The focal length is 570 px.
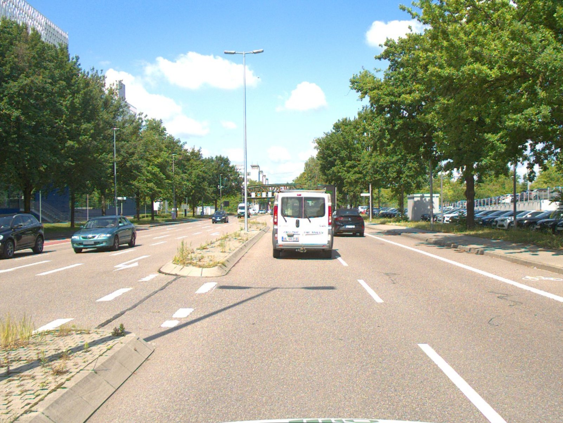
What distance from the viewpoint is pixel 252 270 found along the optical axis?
14.0 m

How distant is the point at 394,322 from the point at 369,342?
113 centimetres

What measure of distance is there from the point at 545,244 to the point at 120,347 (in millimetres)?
18489

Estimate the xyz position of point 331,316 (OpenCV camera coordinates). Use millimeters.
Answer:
(727, 1437, 8152)

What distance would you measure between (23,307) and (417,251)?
46.3ft

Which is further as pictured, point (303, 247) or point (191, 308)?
point (303, 247)

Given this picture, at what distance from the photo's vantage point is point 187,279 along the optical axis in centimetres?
1217

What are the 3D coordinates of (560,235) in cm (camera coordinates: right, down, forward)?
(1093, 89, 2191)

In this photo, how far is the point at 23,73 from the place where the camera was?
130 feet

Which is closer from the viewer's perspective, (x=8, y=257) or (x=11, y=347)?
(x=11, y=347)

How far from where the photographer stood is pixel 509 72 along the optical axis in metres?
17.4

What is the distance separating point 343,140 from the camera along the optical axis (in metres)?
69.0

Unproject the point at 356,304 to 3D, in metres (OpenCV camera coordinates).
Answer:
(1.23, 1.44, 9.28)

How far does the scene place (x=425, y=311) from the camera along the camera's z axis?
853 cm

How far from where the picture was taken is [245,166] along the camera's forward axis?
33.7m

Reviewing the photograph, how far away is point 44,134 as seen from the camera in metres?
46.0

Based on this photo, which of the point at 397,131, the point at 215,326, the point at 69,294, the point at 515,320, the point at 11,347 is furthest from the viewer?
the point at 397,131

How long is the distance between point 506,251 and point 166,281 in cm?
1209

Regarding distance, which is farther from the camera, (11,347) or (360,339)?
(360,339)

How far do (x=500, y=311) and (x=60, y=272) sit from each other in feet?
37.0

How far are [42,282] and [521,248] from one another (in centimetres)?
1537

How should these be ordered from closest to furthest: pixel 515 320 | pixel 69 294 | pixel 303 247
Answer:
pixel 515 320 < pixel 69 294 < pixel 303 247

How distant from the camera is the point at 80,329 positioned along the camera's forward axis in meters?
6.47
